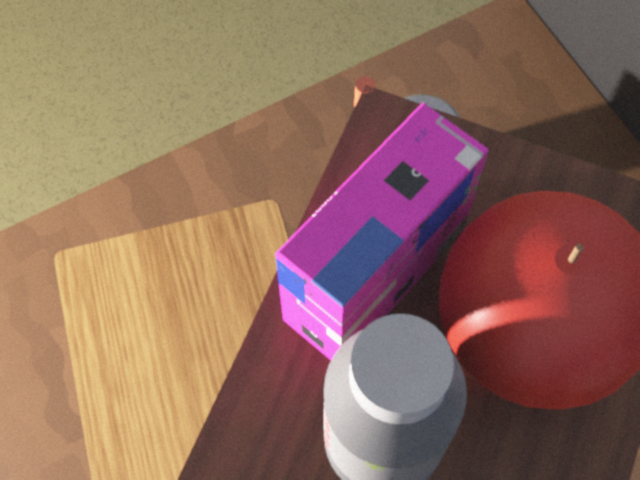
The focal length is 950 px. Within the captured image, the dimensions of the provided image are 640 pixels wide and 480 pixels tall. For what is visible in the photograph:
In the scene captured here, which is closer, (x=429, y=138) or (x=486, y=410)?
(x=429, y=138)

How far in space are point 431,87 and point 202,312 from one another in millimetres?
326

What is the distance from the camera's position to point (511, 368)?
32.1 cm

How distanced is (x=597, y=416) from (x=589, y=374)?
0.190 ft

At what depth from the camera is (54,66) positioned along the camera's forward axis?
2008 millimetres

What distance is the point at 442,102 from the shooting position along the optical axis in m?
0.812

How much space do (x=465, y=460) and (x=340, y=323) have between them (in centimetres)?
7.9

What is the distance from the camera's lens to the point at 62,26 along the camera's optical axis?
2051 mm

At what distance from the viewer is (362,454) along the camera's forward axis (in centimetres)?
29.8

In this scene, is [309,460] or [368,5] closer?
[309,460]

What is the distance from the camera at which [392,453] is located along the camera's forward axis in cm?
29.2

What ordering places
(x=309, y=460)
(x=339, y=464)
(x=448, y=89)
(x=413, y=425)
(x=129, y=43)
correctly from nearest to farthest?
(x=413, y=425), (x=339, y=464), (x=309, y=460), (x=448, y=89), (x=129, y=43)

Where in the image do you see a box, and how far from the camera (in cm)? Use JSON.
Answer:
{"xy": [379, 230], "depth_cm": 32.5}

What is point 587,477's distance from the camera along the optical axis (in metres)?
0.358

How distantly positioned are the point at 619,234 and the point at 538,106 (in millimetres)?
652

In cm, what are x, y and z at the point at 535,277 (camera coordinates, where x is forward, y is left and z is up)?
(31.4, -7.1, -1.2)

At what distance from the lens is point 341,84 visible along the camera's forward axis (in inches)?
37.97

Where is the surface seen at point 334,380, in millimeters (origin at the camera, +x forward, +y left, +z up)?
(299, -5, -44)
